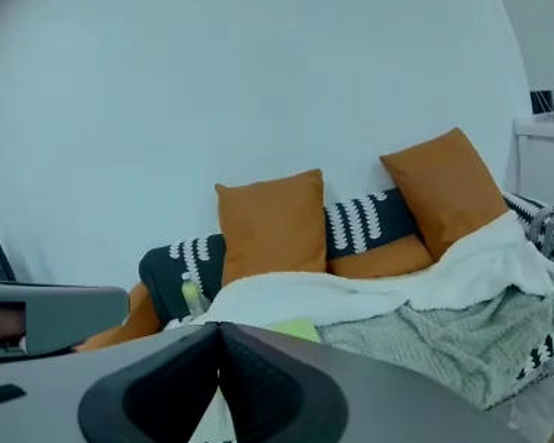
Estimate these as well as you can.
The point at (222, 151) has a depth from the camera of 80 centimetres.
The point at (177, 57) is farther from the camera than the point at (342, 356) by 60 centimetres.
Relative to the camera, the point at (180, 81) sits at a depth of 71 centimetres.
